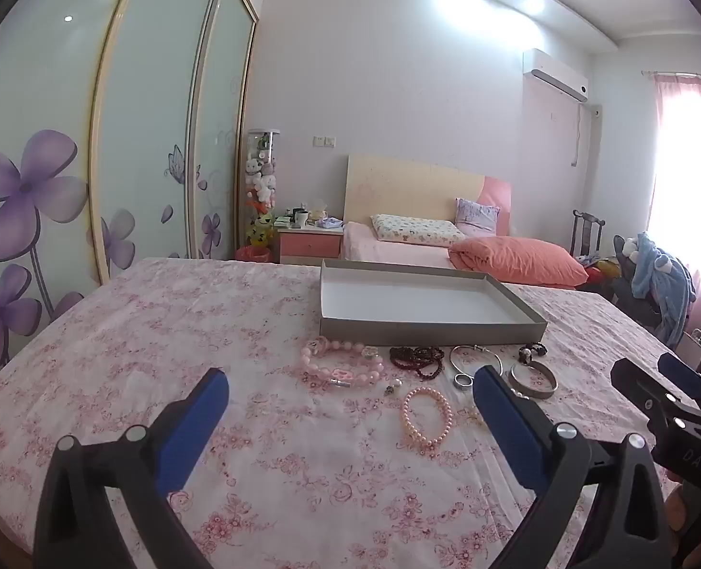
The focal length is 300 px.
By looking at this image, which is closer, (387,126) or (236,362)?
(236,362)

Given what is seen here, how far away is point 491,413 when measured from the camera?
0.290 feet

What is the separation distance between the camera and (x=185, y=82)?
3.419 feet

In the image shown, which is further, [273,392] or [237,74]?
[237,74]

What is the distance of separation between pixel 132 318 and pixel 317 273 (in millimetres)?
330

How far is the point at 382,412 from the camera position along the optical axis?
0.797ft

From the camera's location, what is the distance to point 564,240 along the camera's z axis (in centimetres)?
256.8

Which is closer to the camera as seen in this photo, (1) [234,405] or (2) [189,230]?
(1) [234,405]

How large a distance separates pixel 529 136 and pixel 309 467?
303.1 cm

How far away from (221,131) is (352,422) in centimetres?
202.0

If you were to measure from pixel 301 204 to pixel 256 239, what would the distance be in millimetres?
461

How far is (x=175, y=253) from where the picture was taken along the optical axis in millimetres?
1324

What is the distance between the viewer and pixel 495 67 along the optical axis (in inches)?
74.21

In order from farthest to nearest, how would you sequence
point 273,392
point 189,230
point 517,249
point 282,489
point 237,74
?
point 237,74
point 189,230
point 517,249
point 273,392
point 282,489

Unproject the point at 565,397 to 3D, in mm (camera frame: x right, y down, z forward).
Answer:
(250, 131, 257)

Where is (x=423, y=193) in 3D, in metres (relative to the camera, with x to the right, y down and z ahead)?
(0.591, -0.741, 2.253)

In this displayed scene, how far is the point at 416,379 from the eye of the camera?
29.1 centimetres

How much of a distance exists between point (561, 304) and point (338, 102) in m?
2.16

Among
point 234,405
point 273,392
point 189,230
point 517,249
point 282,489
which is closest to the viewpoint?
point 282,489

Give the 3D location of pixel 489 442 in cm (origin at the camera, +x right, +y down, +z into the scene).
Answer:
(12.1, 13.7, 20.9)

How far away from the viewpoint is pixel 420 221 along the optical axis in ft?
7.10

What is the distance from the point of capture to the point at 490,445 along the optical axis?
0.21 m

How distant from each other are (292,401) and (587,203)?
11.490ft
